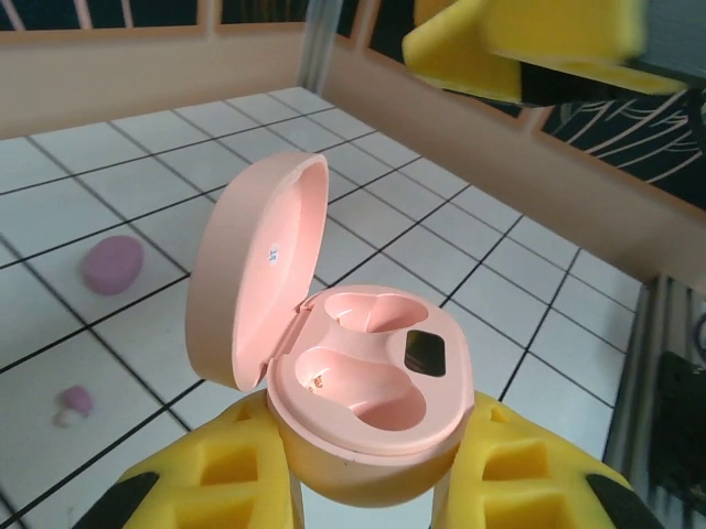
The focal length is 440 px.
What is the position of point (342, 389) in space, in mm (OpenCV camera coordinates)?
(-2, 24, 86)

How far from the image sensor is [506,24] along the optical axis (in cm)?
12.2

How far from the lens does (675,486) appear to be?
382 millimetres

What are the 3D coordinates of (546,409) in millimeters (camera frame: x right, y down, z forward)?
(188, 137, 416)

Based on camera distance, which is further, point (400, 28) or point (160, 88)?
point (400, 28)

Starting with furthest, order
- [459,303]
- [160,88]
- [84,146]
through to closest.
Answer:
[160,88] > [84,146] > [459,303]

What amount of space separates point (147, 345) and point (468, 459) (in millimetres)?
346

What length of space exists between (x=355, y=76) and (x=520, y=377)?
65.5 cm

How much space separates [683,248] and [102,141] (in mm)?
840

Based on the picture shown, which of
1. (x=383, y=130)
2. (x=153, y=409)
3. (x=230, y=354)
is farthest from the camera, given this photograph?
(x=383, y=130)

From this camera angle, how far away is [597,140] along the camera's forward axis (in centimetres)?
66.5

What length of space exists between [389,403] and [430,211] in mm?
576

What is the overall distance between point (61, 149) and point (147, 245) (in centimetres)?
19.8

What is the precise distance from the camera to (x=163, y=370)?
1.124 ft

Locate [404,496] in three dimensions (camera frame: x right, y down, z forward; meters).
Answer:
(0.009, 0.039, 0.074)

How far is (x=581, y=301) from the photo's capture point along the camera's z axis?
22.33 inches

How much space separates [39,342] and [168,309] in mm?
97

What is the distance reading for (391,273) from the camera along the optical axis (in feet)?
1.66

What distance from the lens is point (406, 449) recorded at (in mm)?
68

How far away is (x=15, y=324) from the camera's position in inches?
13.30

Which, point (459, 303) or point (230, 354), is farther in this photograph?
point (459, 303)

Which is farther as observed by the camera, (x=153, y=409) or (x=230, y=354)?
(x=153, y=409)

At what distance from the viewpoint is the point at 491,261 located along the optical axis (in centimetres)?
58.1
